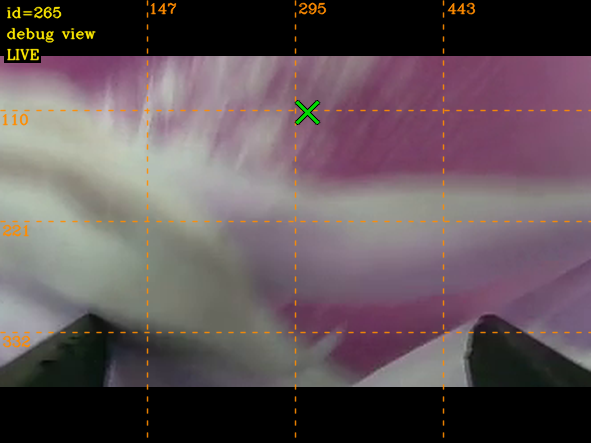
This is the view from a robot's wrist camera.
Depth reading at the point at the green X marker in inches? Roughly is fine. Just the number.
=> 6
